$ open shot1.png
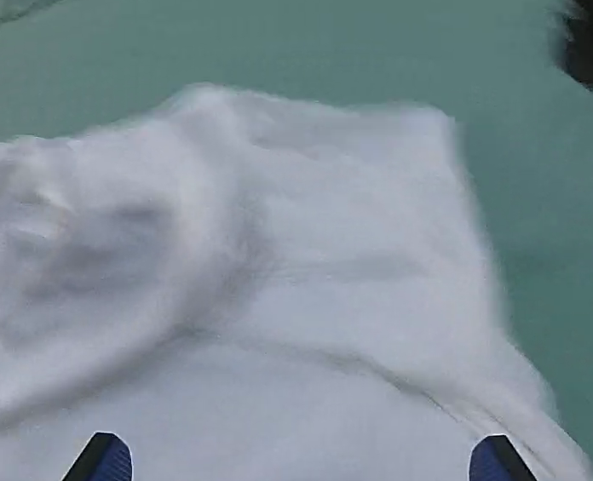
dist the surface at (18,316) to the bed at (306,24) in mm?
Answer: 395 mm.
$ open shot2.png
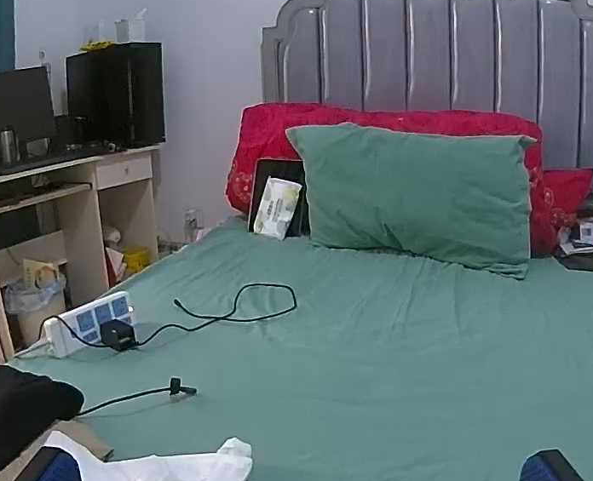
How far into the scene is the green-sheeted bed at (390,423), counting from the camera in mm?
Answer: 675 mm.
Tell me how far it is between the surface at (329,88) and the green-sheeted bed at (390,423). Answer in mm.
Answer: 1555 mm.
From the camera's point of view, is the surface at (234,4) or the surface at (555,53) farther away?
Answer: The surface at (234,4).
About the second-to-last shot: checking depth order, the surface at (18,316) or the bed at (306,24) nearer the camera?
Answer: The surface at (18,316).
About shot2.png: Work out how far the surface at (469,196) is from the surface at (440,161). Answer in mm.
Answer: 119 mm.
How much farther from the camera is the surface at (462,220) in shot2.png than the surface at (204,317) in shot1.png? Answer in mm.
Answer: 1063 mm.
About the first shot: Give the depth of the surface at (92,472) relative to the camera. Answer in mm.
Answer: 88 mm.
